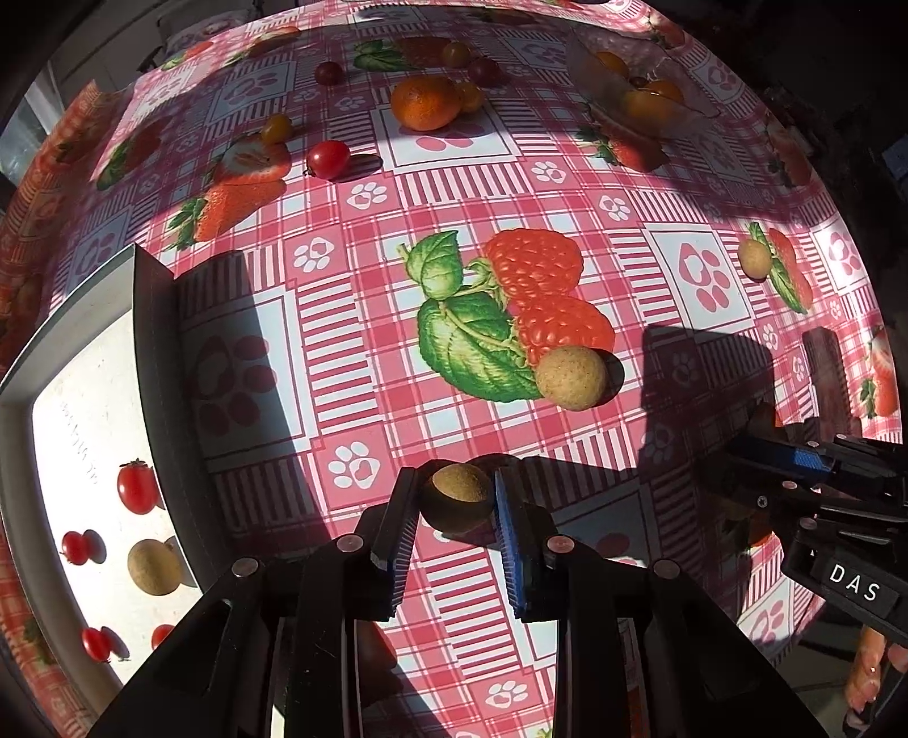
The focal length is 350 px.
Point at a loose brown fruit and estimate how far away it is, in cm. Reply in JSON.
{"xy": [570, 378], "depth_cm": 11.6}
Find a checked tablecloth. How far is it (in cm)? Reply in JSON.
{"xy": [352, 340], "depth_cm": 13.4}
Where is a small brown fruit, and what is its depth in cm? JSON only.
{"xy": [458, 497], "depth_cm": 10.6}
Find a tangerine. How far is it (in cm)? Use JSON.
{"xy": [424, 103], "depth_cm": 13.4}
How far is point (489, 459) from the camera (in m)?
0.131
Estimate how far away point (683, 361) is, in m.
0.147
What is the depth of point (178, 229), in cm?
13.6
